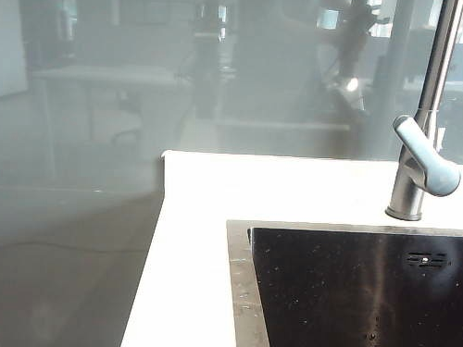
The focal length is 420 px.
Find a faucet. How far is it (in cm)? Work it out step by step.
Location: (423, 171)
Edge pixels: (420, 218), (440, 11)
Apparent size = sqrt((440 - 420)**2 + (218 - 11)**2) = 208 px
Actual size ~ 25.1 cm
Depth = focal length * actual size / apparent size = 420 * 25.1 / 208 = 50.7 cm
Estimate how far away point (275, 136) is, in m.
0.612
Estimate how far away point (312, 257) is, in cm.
50.8
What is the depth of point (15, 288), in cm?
68.6
